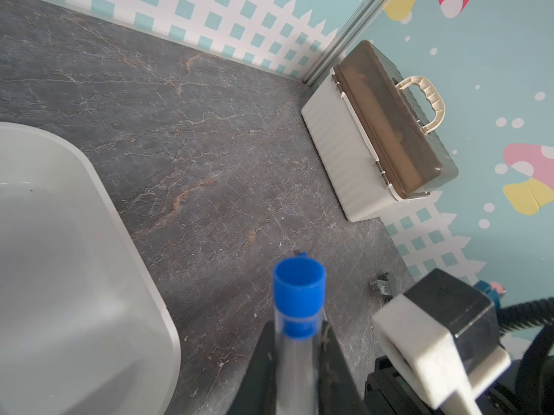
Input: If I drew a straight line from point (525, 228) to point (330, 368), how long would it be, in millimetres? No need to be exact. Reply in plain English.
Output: I'd say 648mm.
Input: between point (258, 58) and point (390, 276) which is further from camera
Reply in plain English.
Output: Point (258, 58) is the more distant one.
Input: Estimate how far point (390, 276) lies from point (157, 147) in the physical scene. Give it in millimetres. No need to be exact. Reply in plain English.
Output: Somewhere around 492mm.
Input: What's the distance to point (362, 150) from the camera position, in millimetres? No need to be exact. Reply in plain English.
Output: 485mm, roughly.
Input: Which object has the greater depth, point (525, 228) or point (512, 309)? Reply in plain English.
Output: That's point (525, 228).
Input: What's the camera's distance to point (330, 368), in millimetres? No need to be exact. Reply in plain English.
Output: About 71mm.
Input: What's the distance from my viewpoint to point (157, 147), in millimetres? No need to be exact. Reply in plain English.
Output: The camera is 344mm from point (157, 147).
